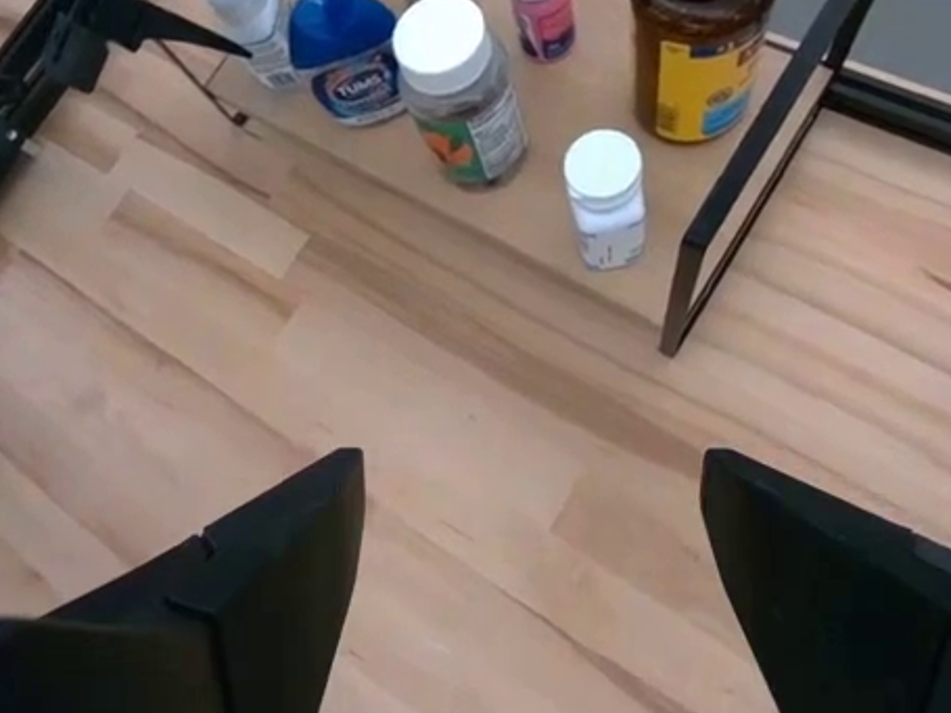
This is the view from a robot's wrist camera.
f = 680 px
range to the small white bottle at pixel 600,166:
34.5 centimeters
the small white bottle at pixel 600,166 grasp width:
3.6 centimeters
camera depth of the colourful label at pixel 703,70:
35.4 centimeters
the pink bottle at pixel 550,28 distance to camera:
43.2 centimeters
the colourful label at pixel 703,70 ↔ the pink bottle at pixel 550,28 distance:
12.1 centimeters
